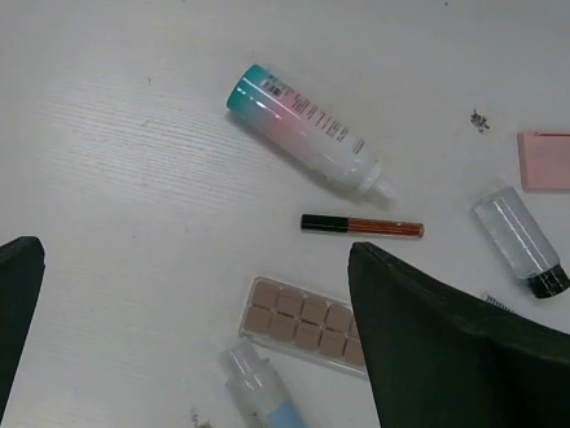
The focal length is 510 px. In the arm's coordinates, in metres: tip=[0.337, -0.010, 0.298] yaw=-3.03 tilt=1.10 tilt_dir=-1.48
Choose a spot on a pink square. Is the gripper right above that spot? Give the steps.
Pink square: at (562, 160)
Spot straight below the gripper: (190, 286)
Error right in the picture ≈ 0.327 m
Error up in the picture ≈ 0.111 m
Picture right, in the arm's axes = (cos(yaw), sin(yaw)) = (cos(-3.03), sin(-3.03)) = (-0.994, -0.111)
Picture up, in the arm's axes = (-sin(yaw), cos(yaw)) = (0.111, -0.994)
Move = error right × picture right + error up × picture up = 0.327 × (-0.994, -0.111) + 0.111 × (0.111, -0.994) = (-0.313, -0.147) m
New position = tip + move = (0.337, -0.010) + (-0.313, -0.147) = (0.024, -0.157) m
Distance to move = √((-0.313)² + (-0.147)²) = 0.346 m
Lined up (within 0.02 m)? 0.346 ≥ 0.02, so no
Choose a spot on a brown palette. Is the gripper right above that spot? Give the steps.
Brown palette: at (301, 322)
Spot straight below the gripper: (190, 286)
Error right in the picture ≈ 0.090 m
Error up in the picture ≈ -0.028 m
Picture right, in the arm's axes = (cos(yaw), sin(yaw)) = (cos(-3.03), sin(-3.03)) = (-0.994, -0.111)
Picture up, in the arm's axes = (-sin(yaw), cos(yaw)) = (0.111, -0.994)
Move = error right × picture right + error up × picture up = 0.090 × (-0.994, -0.111) + (-0.028) × (0.111, -0.994) = (-0.093, 0.018) m
New position = tip + move = (0.337, -0.010) + (-0.093, 0.018) = (0.244, 0.008) m
Distance to move = √((-0.093)² + 0.018²) = 0.095 m
Lined up (within 0.02 m)? 0.095 ≥ 0.02, so no
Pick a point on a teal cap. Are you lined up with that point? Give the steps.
Teal cap: at (242, 95)
Spot straight below the gripper: (190, 286)
Error right in the picture ≈ 0.040 m
Error up in the picture ≈ 0.151 m
Picture right, in the arm's axes = (cos(yaw), sin(yaw)) = (cos(-3.03), sin(-3.03)) = (-0.994, -0.111)
Picture up, in the arm's axes = (-sin(yaw), cos(yaw)) = (0.111, -0.994)
Move = error right × picture right + error up × picture up = 0.040 × (-0.994, -0.111) + 0.151 × (0.111, -0.994) = (-0.023, -0.155) m
New position = tip + move = (0.337, -0.010) + (-0.023, -0.155) = (0.314, -0.165) m
Distance to move = √((-0.023)² + (-0.155)²) = 0.157 m
Lined up (within 0.02 m)? 0.157 ≥ 0.02, so no
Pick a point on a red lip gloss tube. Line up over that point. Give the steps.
Red lip gloss tube: at (362, 225)
Spot straight below the gripper: (190, 286)
Error right in the picture ≈ 0.144 m
Error up in the picture ≈ 0.051 m
Picture right, in the arm's axes = (cos(yaw), sin(yaw)) = (cos(-3.03), sin(-3.03)) = (-0.994, -0.111)
Picture up, in the arm's axes = (-sin(yaw), cos(yaw)) = (0.111, -0.994)
Move = error right × picture right + error up × picture up = 0.144 × (-0.994, -0.111) + 0.051 × (0.111, -0.994) = (-0.137, -0.067) m
New position = tip + move = (0.337, -0.010) + (-0.137, -0.067) = (0.200, -0.077) m
Distance to move = √((-0.137)² + (-0.067)²) = 0.153 m
Lined up to begin with (within 0.02 m)? 0.153 ≥ 0.02, so no
